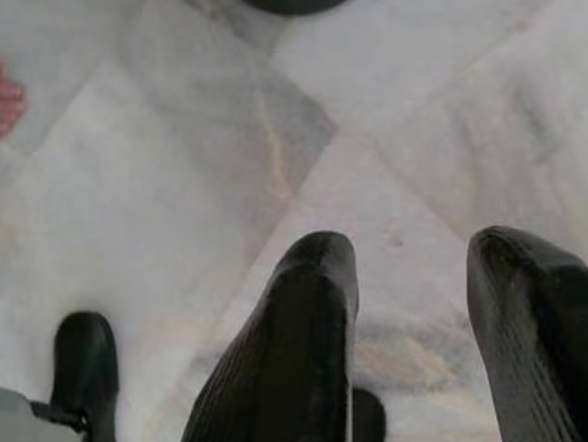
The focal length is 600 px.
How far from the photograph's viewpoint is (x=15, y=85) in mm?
800

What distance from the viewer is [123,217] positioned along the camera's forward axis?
73.8 cm

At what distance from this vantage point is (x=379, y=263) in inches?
26.68

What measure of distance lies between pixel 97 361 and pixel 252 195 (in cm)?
24.8

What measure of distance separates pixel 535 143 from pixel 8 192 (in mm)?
645

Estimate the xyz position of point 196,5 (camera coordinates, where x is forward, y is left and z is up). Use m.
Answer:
(0.790, 0.127, 0.281)

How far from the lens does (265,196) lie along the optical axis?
71.4 cm

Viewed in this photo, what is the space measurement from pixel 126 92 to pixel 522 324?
76.5 cm

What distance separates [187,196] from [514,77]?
41.6cm

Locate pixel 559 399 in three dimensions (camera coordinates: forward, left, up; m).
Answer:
(0.062, -0.028, -0.019)

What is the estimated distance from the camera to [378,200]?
0.69 meters

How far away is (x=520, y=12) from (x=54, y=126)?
0.60 m

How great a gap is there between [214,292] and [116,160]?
210 mm

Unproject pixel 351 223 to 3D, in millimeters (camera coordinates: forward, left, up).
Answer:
(692, -67, -3)

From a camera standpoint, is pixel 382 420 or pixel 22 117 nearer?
pixel 382 420

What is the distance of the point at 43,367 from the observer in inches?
28.10

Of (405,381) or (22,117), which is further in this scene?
(22,117)

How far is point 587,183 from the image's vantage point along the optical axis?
66.7cm

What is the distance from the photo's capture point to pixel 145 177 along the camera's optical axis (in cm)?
74.5

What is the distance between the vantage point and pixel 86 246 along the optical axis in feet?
2.42
